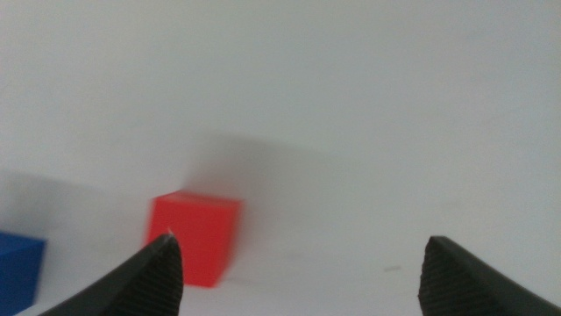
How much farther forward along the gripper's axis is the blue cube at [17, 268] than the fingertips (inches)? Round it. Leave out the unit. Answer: 5
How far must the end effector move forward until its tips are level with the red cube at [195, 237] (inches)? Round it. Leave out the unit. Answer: 3
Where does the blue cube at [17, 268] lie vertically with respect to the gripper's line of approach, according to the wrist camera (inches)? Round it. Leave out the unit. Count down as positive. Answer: 4
